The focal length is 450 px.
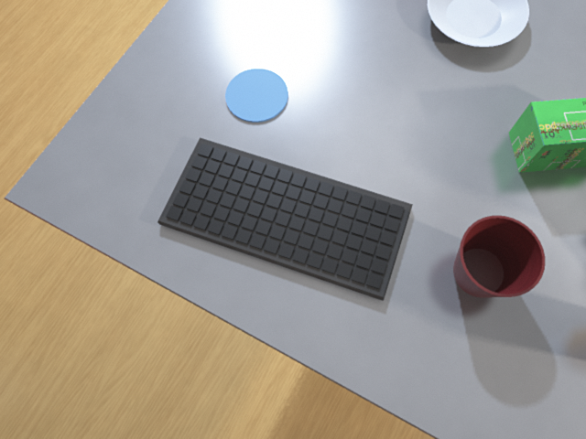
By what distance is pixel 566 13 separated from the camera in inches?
26.45

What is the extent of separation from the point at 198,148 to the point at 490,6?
1.635ft

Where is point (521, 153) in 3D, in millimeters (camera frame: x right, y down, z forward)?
(302, -88, 575)

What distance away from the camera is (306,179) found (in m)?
0.590

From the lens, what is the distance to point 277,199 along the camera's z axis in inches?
22.85

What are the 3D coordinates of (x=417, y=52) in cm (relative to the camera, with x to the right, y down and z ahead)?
(18.7, -25.1, 66.5)

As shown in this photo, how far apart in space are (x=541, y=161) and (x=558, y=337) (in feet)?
0.724

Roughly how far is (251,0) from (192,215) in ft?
1.224

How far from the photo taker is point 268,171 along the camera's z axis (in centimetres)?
59.5

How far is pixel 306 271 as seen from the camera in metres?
0.549

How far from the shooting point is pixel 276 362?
1.426 m

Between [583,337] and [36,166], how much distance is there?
0.737 meters

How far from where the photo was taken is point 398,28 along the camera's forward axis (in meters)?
0.682

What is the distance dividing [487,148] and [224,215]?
0.367 m

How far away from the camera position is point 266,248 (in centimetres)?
55.9

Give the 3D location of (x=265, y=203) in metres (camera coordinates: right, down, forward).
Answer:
(-0.034, -0.021, 0.583)

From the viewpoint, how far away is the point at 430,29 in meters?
0.677
